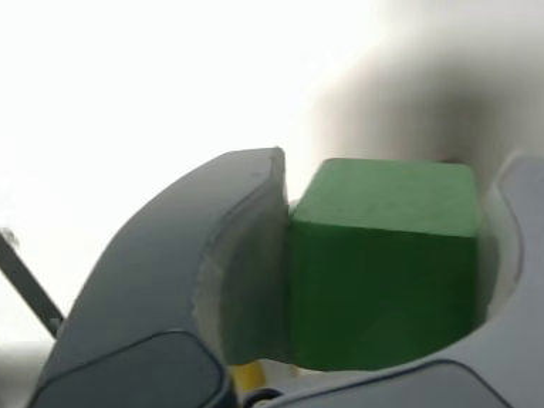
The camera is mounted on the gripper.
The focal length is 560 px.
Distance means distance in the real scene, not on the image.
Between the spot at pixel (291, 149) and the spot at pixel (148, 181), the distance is 8.2 cm.
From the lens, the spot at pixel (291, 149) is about 28.0 cm away.
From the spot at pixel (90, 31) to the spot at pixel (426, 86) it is 16.0 cm.
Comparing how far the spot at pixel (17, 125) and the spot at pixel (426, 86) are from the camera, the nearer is the spot at pixel (426, 86).
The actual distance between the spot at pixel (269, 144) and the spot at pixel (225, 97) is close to 3.2 cm.
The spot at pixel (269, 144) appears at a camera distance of 28.0 cm.
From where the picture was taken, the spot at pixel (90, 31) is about 26.4 cm away.
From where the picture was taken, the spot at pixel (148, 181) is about 30.4 cm away.
